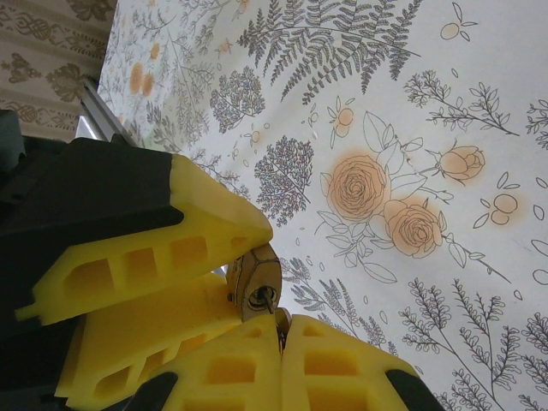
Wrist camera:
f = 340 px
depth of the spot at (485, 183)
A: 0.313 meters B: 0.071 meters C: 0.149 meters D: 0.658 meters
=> C: 0.149 meters
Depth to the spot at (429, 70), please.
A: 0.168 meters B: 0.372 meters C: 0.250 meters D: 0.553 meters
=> A: 0.168 meters
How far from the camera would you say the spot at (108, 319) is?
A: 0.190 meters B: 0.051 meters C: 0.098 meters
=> C: 0.098 meters
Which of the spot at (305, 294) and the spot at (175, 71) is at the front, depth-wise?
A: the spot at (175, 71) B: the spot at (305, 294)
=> B: the spot at (305, 294)
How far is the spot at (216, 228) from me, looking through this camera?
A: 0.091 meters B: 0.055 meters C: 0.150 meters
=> A: 0.091 meters
